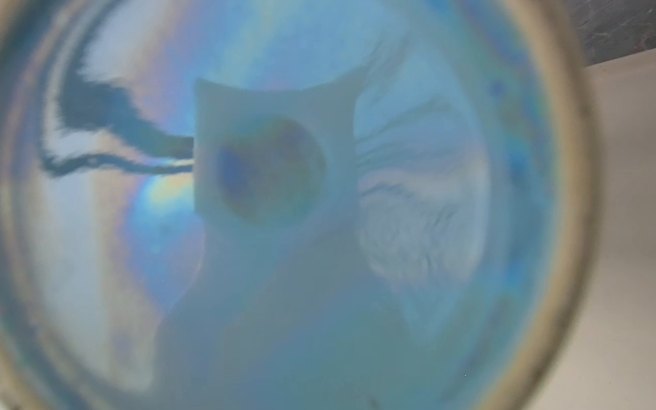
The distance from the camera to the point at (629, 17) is 33.1 cm.
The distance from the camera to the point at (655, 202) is 26.6 cm.
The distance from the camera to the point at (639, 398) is 23.5 cm.
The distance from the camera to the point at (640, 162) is 28.1 cm.
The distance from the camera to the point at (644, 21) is 31.9 cm.
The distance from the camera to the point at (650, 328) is 24.4 cm.
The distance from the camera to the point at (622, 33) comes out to 32.9 cm.
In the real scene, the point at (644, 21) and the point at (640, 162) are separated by 12.0 cm, point to point.
